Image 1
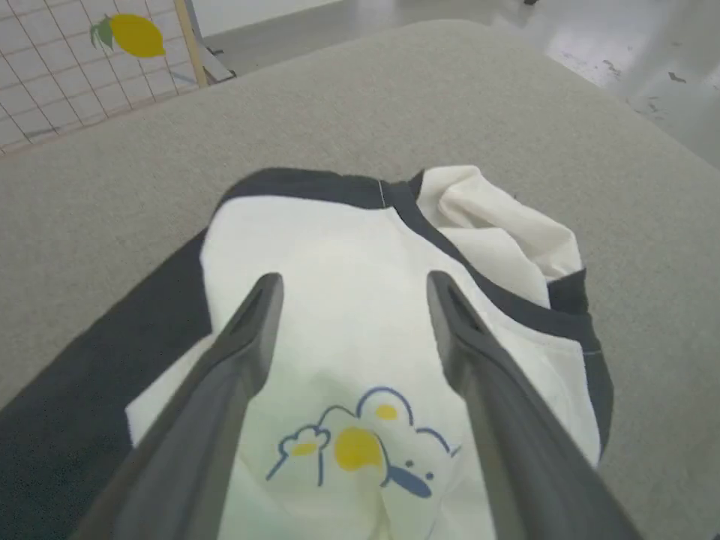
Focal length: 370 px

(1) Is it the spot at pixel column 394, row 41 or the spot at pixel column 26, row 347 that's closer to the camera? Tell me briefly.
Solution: It looks like the spot at pixel column 26, row 347 is nearer.
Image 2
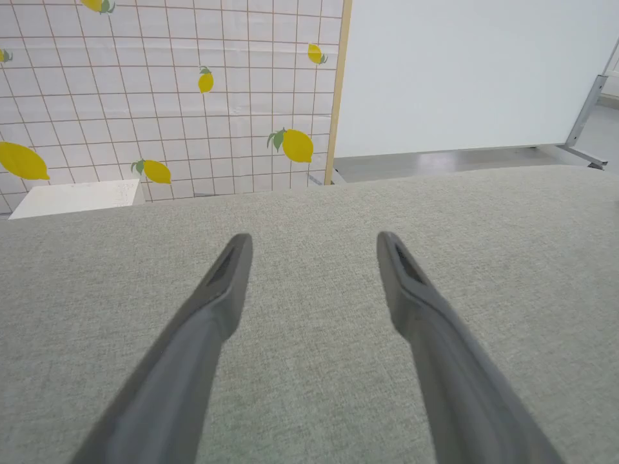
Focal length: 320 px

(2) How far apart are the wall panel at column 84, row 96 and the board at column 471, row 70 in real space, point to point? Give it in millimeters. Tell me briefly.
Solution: ~1025 millimetres
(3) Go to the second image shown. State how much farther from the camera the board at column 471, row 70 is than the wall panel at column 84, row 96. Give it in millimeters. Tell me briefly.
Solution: 395 millimetres more distance.
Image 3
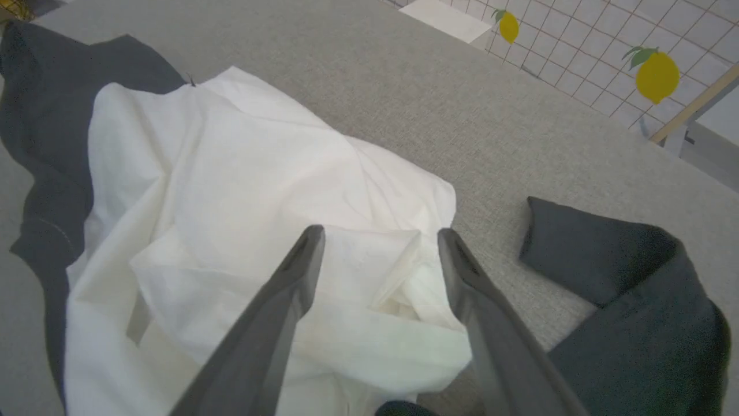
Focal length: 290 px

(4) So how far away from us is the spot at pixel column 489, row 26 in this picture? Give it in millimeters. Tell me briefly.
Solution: Looks like 681 millimetres.
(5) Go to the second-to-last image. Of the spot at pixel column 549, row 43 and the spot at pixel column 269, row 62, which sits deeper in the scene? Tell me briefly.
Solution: It would be the spot at pixel column 549, row 43.
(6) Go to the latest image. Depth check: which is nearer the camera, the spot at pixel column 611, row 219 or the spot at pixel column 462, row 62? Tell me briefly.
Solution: The spot at pixel column 611, row 219 is closest.
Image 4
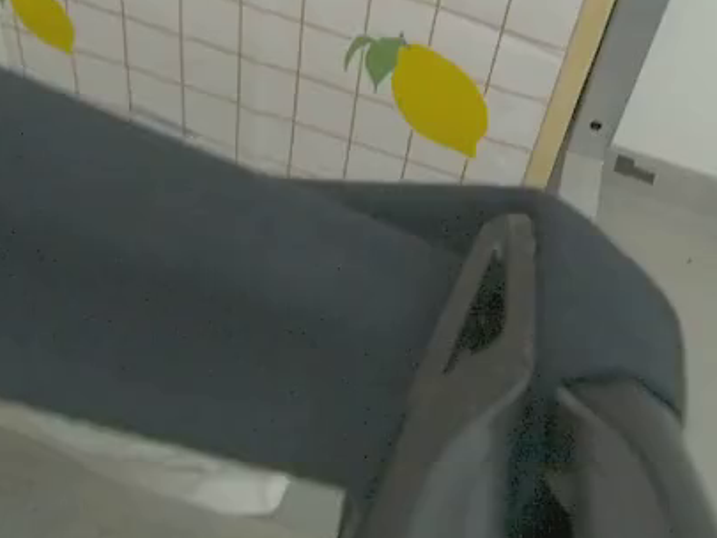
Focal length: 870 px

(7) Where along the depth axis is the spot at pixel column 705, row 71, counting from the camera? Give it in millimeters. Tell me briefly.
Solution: 717 millimetres from the camera.
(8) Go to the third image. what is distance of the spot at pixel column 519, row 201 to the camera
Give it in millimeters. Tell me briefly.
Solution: I'd estimate 193 millimetres.
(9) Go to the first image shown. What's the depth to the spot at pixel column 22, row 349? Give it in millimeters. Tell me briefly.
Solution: The camera is 179 millimetres from the spot at pixel column 22, row 349.
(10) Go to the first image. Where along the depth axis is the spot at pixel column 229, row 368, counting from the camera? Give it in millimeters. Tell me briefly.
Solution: The camera is 79 millimetres from the spot at pixel column 229, row 368.
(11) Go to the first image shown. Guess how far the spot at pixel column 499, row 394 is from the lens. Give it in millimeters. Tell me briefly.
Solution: It's roughly 73 millimetres from the lens.
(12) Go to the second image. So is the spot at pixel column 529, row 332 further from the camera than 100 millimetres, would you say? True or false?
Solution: True.
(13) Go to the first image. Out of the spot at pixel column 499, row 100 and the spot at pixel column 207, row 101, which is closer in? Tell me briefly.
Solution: The nearer one is the spot at pixel column 207, row 101.
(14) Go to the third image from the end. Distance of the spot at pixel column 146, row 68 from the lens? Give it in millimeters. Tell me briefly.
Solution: Roughly 566 millimetres from the viewpoint.
